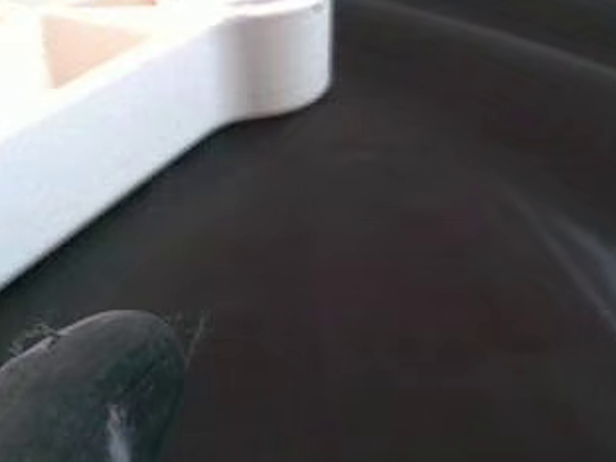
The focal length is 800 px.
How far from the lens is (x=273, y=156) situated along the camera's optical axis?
227 millimetres

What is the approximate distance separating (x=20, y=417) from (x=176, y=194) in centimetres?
14.6

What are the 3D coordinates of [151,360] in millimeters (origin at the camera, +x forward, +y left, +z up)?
(84, 16, -14)

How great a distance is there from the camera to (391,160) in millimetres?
224

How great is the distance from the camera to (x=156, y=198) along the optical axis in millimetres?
210

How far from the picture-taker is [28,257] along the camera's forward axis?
0.582ft

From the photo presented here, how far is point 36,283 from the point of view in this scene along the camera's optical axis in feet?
0.588

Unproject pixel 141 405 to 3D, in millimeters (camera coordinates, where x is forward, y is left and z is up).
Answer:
(80, 17, -17)

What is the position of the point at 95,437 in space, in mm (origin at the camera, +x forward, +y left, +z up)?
(72, 19, -19)

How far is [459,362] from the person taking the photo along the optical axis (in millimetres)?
149

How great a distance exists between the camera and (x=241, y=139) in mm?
237

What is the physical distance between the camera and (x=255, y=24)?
8.89 inches

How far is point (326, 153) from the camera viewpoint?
0.229m
